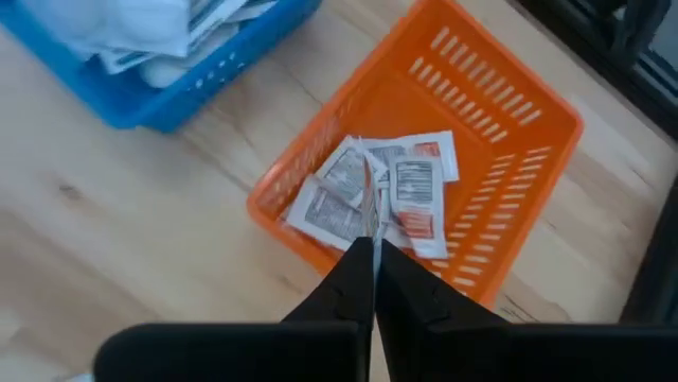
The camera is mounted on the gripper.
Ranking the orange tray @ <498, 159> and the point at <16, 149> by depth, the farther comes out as the orange tray @ <498, 159>.
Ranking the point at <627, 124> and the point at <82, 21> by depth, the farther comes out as the point at <627, 124>.
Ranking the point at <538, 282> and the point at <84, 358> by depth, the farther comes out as the point at <538, 282>.
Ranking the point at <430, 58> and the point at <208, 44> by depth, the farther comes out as the point at <430, 58>.
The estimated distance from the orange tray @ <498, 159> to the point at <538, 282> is 0.086 m.
